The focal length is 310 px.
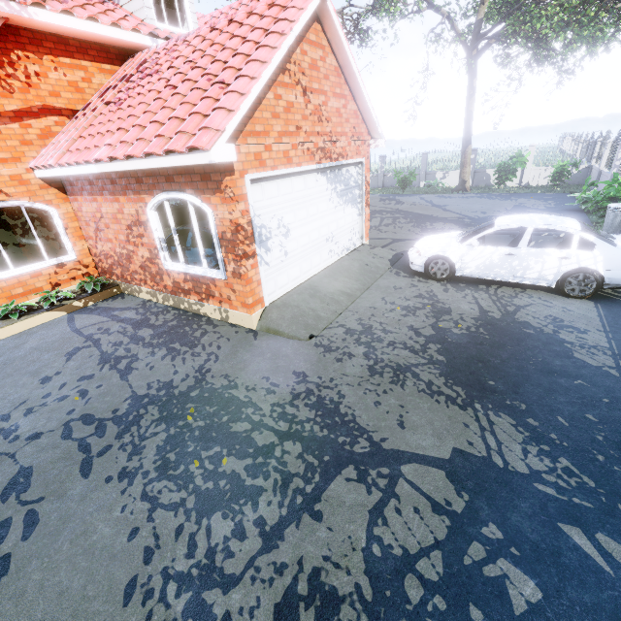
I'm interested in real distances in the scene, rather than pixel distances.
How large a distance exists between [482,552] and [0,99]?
1153 centimetres

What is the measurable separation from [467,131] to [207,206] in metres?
20.2

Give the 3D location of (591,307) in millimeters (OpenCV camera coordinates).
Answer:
(5569, -67, 6156)

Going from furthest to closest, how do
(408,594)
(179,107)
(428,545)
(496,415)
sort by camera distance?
(179,107)
(496,415)
(428,545)
(408,594)

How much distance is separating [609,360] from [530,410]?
6.40 feet

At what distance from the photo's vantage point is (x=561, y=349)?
5.03 m

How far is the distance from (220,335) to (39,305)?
5315 millimetres

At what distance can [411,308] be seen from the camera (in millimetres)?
6703

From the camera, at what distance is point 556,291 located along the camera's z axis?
6.87 m

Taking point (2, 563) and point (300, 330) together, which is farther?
point (300, 330)

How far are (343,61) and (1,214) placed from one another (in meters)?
8.70

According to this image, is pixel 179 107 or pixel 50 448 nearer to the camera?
pixel 50 448

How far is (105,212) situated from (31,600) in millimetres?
7407

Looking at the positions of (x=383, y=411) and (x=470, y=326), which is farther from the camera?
(x=470, y=326)

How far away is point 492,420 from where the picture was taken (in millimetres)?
3877

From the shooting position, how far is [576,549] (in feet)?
8.59

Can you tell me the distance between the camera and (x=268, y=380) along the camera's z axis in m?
4.90

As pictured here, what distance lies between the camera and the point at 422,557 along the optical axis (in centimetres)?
265

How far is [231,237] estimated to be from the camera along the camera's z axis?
560 centimetres

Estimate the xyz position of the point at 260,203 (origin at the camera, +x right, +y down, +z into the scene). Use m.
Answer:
(-0.97, -2.07, 6.01)

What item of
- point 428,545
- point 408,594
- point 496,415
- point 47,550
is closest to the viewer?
point 408,594

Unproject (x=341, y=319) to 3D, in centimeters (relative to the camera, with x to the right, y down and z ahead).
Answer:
(64, 19, 648)

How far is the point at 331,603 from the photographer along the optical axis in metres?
2.43
